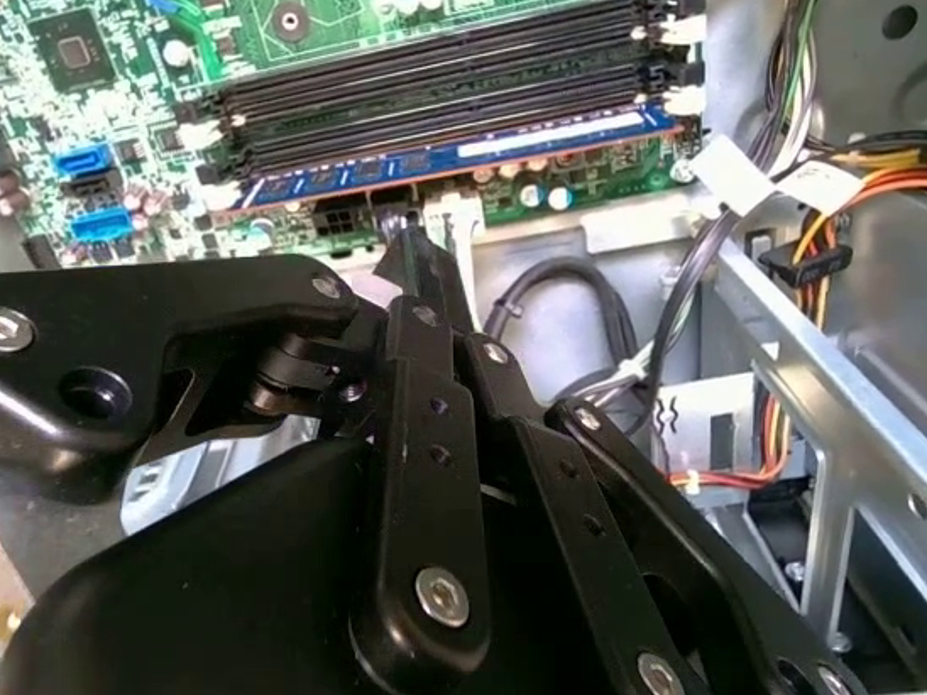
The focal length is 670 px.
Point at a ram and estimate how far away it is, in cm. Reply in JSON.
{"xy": [444, 166], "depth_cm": 19.6}
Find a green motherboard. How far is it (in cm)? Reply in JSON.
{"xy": [310, 5], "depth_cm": 20.7}
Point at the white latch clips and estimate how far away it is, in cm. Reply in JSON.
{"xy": [680, 100], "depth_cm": 20.1}
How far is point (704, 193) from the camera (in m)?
0.238
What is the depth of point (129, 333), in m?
0.079
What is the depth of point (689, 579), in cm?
9.2
